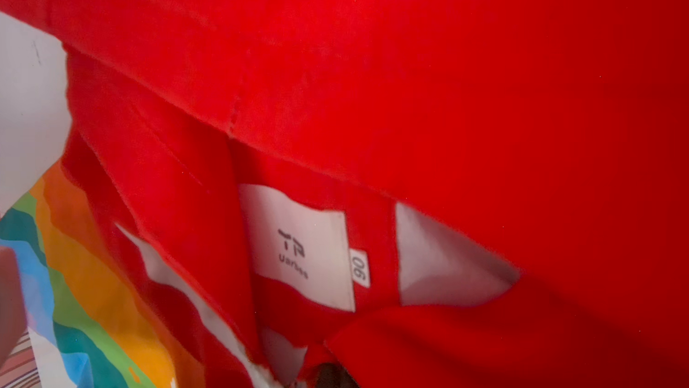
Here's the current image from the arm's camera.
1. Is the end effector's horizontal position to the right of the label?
Yes
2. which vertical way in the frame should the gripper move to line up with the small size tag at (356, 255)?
up
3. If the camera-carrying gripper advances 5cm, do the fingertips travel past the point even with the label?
Yes
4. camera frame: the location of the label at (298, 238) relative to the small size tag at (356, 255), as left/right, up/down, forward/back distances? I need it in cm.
left 1.9, then up 0.4, then forward 1.0
